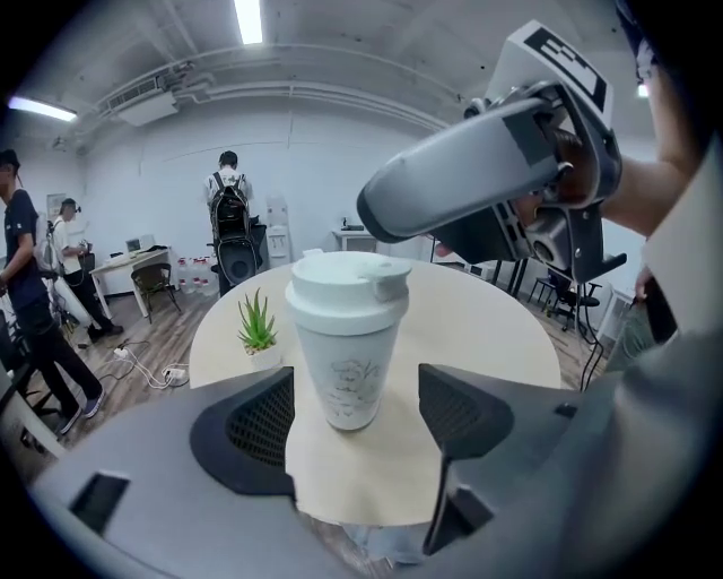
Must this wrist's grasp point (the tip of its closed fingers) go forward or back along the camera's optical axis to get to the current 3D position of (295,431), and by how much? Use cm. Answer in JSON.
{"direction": "forward", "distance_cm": 4.6}

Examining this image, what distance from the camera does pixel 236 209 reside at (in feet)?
3.904

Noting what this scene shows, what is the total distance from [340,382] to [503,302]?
593 millimetres

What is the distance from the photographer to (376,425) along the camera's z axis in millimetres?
168

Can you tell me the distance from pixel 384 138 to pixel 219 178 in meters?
2.526

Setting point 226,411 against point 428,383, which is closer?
point 226,411

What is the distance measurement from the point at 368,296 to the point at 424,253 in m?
3.303

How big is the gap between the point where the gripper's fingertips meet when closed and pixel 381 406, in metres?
0.134

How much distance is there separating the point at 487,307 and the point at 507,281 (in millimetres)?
2491

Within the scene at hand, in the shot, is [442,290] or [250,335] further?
[442,290]

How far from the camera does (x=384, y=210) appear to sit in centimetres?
6.4

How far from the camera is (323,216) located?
95.78 inches

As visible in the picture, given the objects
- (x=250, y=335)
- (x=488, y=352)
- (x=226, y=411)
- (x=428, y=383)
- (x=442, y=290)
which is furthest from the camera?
(x=442, y=290)

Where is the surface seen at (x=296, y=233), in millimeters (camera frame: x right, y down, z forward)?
(-931, -765, 2373)

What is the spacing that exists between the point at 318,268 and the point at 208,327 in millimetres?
405

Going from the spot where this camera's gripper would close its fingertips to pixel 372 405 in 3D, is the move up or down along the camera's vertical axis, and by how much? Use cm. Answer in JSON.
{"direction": "down", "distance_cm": 6.1}

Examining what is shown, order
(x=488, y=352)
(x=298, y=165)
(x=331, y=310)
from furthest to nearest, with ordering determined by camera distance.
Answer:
(x=298, y=165)
(x=488, y=352)
(x=331, y=310)

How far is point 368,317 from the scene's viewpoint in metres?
0.085

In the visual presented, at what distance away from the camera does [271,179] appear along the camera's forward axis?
6.542 ft

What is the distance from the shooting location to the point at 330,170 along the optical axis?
2.229m

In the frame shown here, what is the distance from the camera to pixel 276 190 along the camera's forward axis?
6.794ft

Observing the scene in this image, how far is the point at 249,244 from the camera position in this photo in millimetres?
1383

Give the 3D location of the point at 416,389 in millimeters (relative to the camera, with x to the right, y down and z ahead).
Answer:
(81, 150, 215)

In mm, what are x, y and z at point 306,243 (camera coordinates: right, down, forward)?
(-802, -630, 2477)

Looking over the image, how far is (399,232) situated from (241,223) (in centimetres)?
169.8

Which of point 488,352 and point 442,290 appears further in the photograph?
point 442,290

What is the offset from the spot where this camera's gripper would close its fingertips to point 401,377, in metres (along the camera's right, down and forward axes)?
(0.056, 0.087, 0.127)
